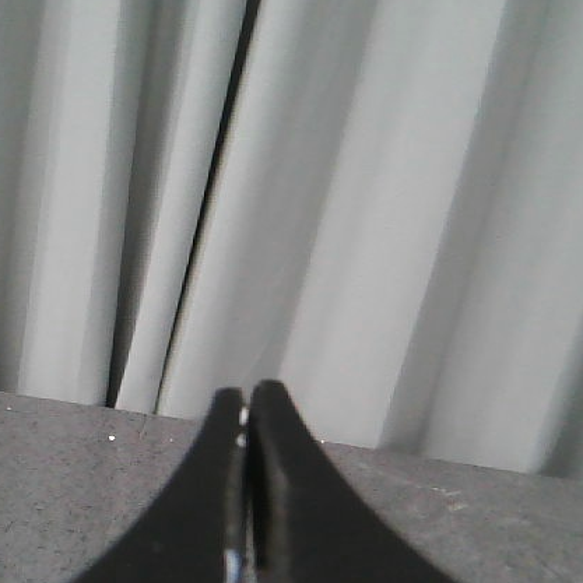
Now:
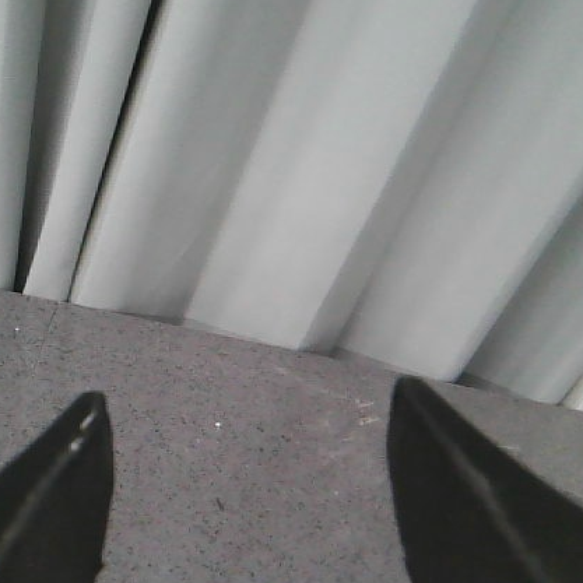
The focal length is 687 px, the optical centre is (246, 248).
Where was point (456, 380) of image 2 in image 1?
[542, 472]
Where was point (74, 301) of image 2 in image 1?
[161, 412]
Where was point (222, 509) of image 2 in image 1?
hidden
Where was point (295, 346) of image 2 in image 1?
[374, 445]
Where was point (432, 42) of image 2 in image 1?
[451, 138]
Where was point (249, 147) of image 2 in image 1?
[307, 252]
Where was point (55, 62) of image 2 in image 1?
[141, 191]
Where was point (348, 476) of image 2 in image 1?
[445, 555]
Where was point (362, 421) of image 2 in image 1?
[451, 507]
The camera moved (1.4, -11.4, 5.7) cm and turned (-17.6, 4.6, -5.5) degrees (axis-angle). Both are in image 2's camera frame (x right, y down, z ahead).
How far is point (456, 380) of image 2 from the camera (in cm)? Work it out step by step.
Match in image 1: (542, 472)
Lens distortion: small
Without the rotation = (542, 472) rotated by (17.6, -4.6, 5.5) degrees = (454, 273)
Parallax in y = 273 - 380 = -107 px
Pixels from centre = 273 - 248 = 25 px
Depth = (focal length × move down - pixels from centre × move ahead) / parallax = (687 × (-11.4) - 25 × 5.7) / (-107) = (-7831.8 - 142.5) / (-107) = -7974.3 / (-107) = 74.5 cm
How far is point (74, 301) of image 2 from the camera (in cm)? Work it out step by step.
Match in image 1: (161, 412)
Lens distortion: small
Without the rotation = (161, 412) rotated by (17.6, -4.6, 5.5) degrees = (101, 187)
Parallax in y = 187 - 301 = -114 px
Pixels from centre = 187 - 248 = -61 px
Depth = (focal length × move down - pixels from centre × move ahead) / parallax = (687 × (-11.4) - (-61) × 5.7) / (-114) = (-7831.8 - (-347.7)) / (-114) = -7484.1 / (-114) = 65.7 cm
